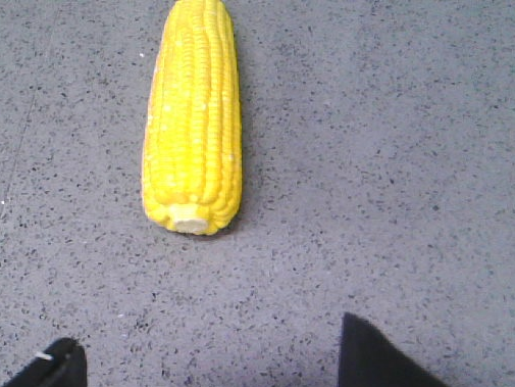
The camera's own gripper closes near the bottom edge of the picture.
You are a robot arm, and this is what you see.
### How far do I shift left or right to line up with the corn at (191, 117)? Answer in mm. Answer in a sentence.
It comes to 12 millimetres left.

### vertical offset of the corn at (191, 117) from the tool axis in the gripper's frame? Answer in mm. Answer in a sentence.
Shift 37 millimetres up to line up.

### How much does the wrist need to advance for the fingertips to be even with the corn at (191, 117)? Answer in mm. Tell me briefly.
157 millimetres more.

